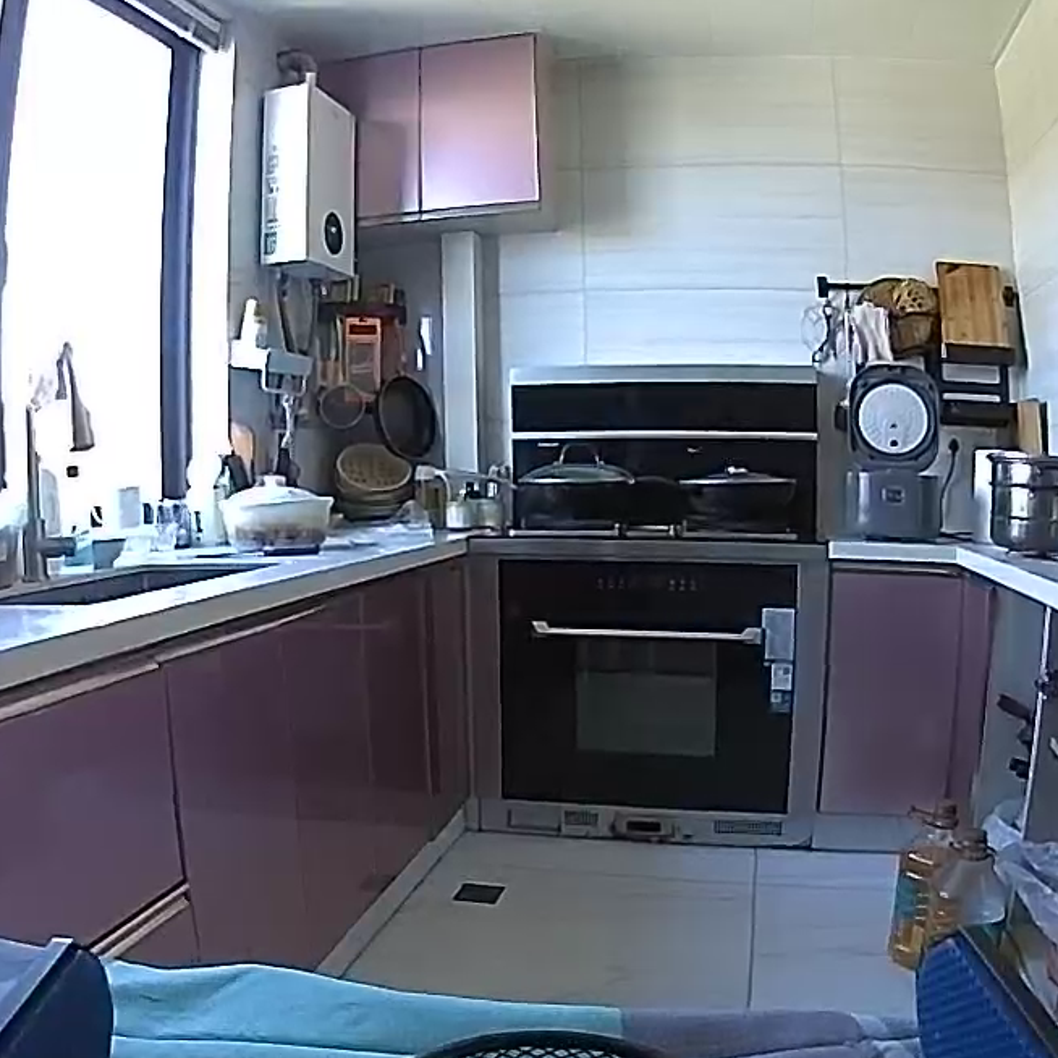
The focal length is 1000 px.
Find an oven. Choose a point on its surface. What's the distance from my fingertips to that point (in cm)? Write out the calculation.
Where the fingertips would meet: at (517, 946), depth ≈ 12.9 cm
Oven: at (659, 680), depth ≈ 247.6 cm
Forward = object depth − fingertip depth = 247.6 − 12.9 = 234.7 cm
Right of the fingertips ≈ 37.4 cm
Down from the fingertips ≈ -1.9 cm
Distance = √(forward² + right² + down²) = √(234.7² + 37.4² + (-1.9)²) = 237.7 cm
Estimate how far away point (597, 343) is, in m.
2.875
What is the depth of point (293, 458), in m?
2.647
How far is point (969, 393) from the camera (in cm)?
258.9
